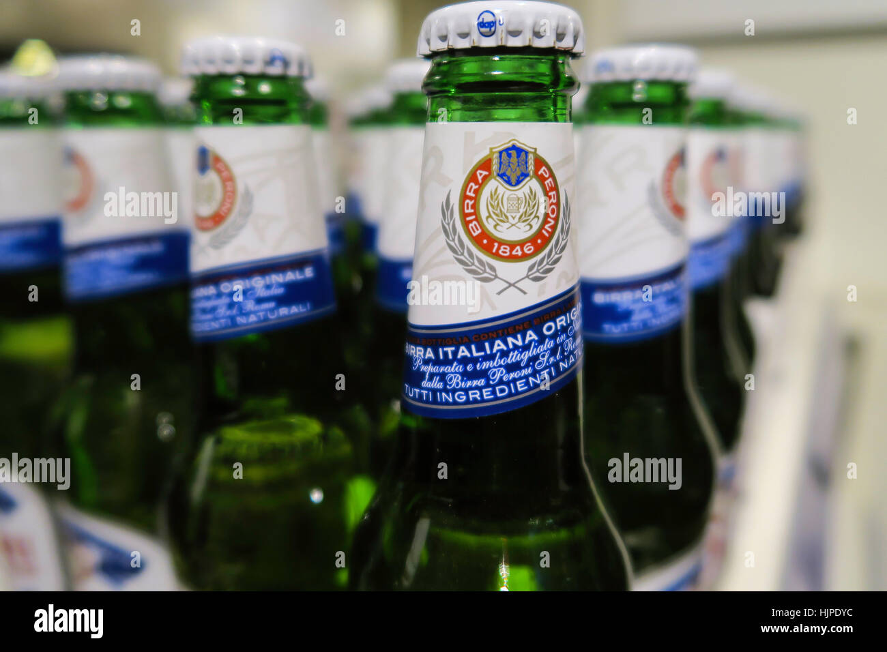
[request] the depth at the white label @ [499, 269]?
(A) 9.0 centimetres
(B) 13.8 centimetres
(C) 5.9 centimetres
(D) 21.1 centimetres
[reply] (D) 21.1 centimetres
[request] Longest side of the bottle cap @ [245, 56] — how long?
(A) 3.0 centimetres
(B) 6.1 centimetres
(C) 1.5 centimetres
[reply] (A) 3.0 centimetres
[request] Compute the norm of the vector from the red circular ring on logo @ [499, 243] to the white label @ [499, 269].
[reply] 0.5 centimetres
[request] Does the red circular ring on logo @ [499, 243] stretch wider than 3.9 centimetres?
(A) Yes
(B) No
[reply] (B) No
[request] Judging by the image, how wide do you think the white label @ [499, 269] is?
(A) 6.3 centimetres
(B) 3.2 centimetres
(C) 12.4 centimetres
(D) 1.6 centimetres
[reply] (B) 3.2 centimetres
